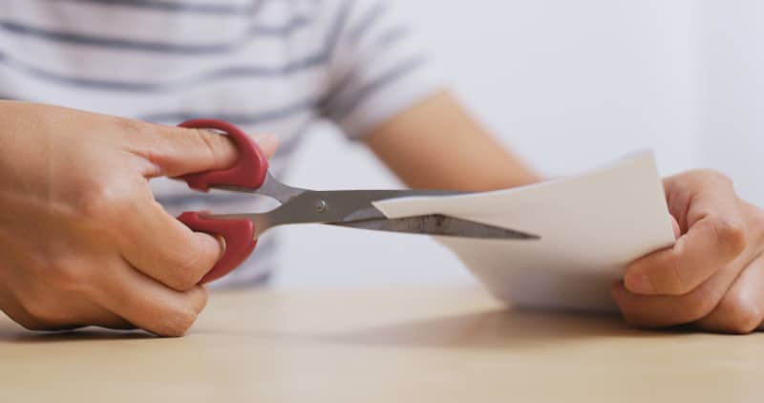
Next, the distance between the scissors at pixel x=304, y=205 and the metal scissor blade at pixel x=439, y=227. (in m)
0.07 m

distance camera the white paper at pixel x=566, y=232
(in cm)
62 cm

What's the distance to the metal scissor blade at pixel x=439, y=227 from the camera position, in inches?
25 in

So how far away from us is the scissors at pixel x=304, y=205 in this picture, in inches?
26 in

